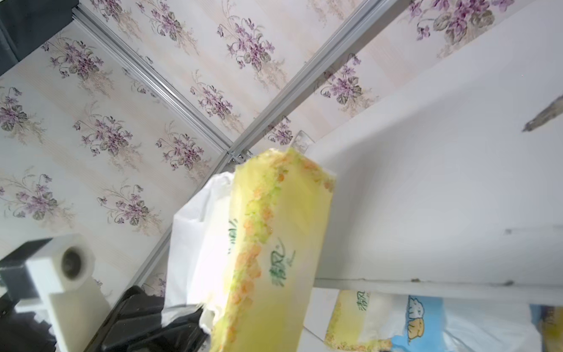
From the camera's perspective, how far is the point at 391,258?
5.96 inches

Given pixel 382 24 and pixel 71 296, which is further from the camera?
pixel 382 24

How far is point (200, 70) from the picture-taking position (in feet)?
2.494

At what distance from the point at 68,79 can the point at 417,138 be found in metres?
0.889

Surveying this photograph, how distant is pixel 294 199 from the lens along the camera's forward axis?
165mm

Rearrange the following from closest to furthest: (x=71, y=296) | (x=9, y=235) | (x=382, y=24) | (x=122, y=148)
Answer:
1. (x=71, y=296)
2. (x=382, y=24)
3. (x=9, y=235)
4. (x=122, y=148)

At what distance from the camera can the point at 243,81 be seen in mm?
724

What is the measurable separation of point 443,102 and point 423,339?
17.7cm

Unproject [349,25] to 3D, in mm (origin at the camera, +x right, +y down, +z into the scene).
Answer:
(106, -223, 492)

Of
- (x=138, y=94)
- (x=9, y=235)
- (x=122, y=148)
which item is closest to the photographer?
(x=9, y=235)

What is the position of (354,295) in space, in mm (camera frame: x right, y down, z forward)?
(88, 138, 348)

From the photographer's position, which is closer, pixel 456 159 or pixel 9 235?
pixel 456 159

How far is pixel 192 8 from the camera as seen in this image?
0.644 meters

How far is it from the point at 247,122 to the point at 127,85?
371 millimetres

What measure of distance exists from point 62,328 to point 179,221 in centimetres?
10.3

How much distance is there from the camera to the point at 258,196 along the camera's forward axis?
0.159 meters

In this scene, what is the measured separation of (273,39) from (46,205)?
0.648 metres

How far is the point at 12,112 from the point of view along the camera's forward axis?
66.2 centimetres

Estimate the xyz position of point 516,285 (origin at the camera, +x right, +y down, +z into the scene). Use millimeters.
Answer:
(79, 35, 101)

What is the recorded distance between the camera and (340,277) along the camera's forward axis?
0.174m

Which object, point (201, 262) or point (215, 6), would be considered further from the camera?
point (215, 6)

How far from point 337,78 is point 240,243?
527 mm

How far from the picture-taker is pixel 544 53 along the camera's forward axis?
167 mm
